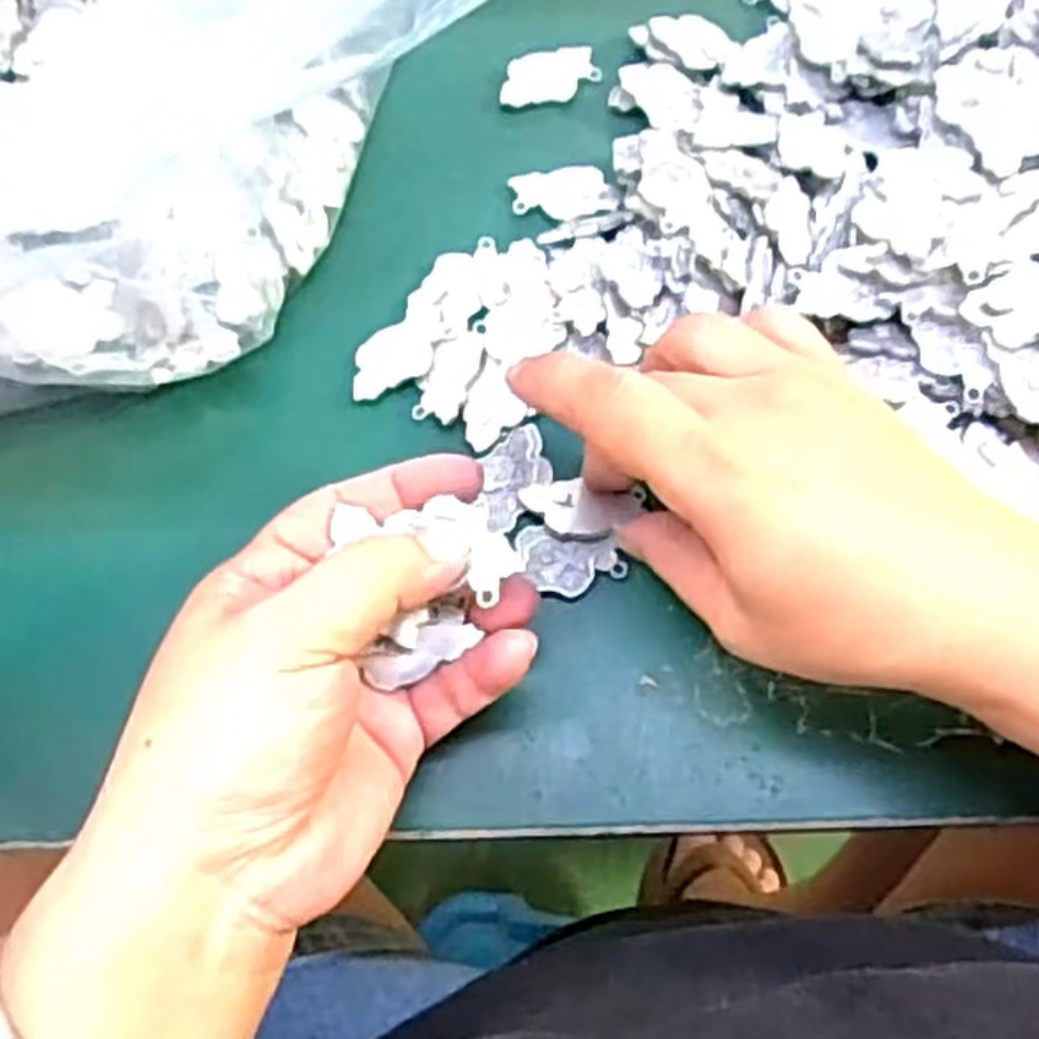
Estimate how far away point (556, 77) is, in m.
0.38
